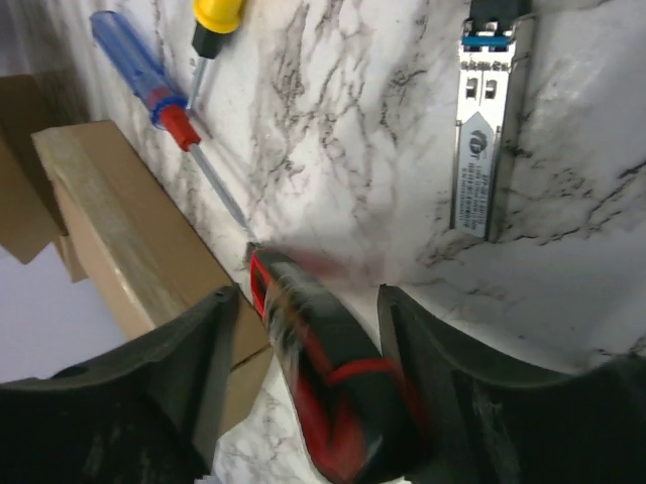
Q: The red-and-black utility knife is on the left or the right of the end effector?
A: Right.
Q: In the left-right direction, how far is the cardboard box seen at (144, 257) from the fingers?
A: Left 12.2cm.
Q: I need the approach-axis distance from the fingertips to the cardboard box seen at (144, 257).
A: Around 9.2cm.
